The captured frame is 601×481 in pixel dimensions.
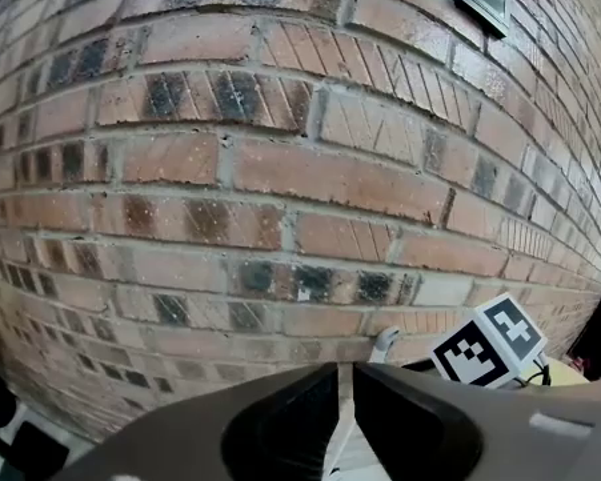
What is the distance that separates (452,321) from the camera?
0.276m

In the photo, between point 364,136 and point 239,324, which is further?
point 239,324

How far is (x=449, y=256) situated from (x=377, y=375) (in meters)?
0.240

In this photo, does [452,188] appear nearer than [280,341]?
Yes

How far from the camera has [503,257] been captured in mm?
238

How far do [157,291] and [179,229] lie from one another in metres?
0.089

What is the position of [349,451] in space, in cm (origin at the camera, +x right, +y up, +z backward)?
(13.4, -71.7, -45.2)

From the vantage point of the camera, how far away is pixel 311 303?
243 mm

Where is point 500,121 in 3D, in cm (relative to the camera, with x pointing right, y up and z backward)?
(24.8, 17.2, -17.0)

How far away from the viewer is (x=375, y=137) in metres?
0.184

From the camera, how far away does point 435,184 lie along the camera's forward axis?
200mm

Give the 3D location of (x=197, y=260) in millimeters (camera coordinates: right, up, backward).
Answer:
(-114, -20, -219)

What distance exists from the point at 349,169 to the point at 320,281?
0.423 ft

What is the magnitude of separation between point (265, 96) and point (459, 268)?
0.324 m

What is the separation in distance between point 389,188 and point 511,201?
0.720ft

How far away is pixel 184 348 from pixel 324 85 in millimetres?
363

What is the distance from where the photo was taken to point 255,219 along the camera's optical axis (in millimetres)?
208

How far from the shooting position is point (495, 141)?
17.9 cm

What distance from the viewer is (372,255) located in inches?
8.89

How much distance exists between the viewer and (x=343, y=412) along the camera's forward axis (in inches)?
13.47
